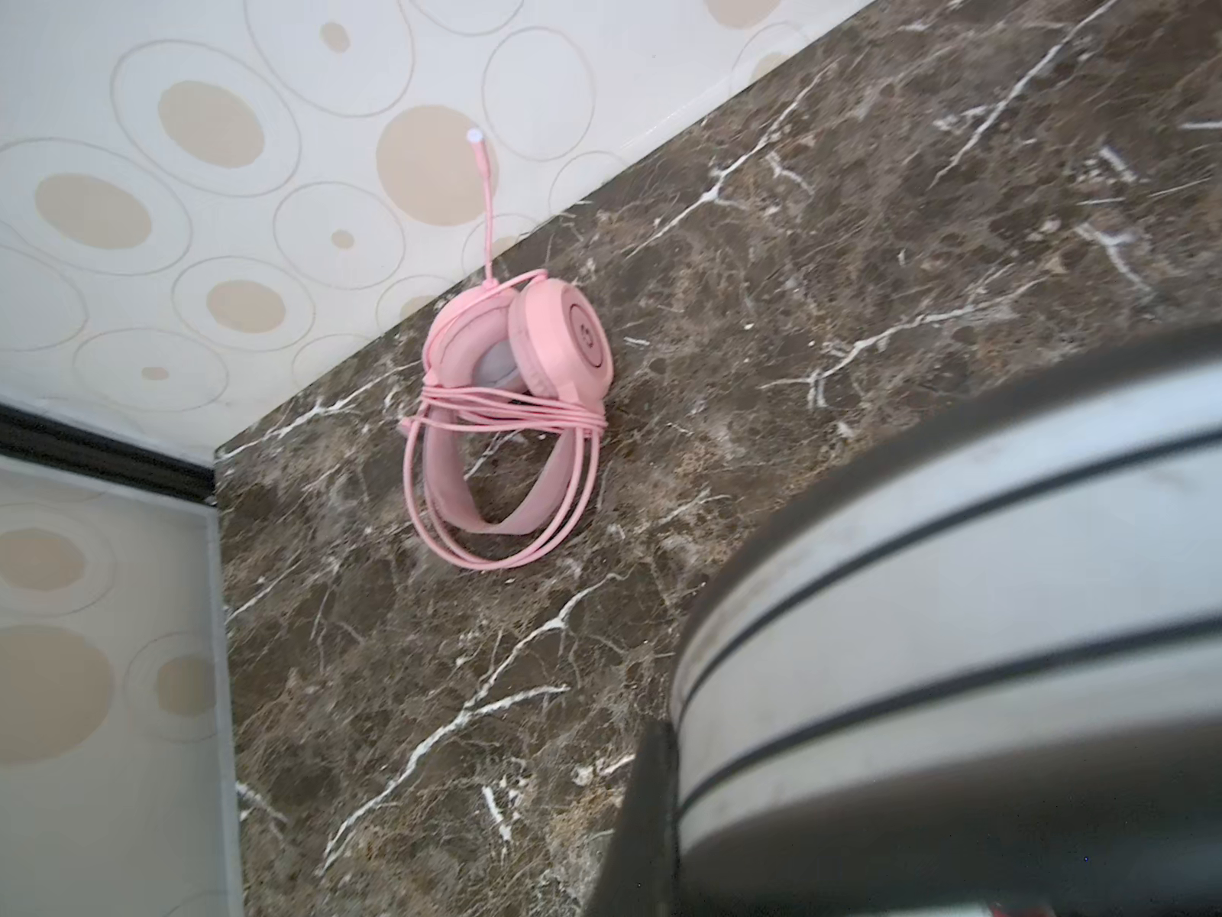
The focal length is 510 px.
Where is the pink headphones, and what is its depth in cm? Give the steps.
Position in the image: (519, 361)
Edges: (427, 339), (611, 381)
Size in pixels = sqrt((611 - 427)^2 + (381 - 339)^2) = 189 px
Actual size: about 15.1 cm
Depth = focal length * actual size / size in pixels = 510 * 15.1 / 189 = 40.7 cm
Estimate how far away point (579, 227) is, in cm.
53.9
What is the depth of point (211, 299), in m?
0.472
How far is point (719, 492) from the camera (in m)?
0.406
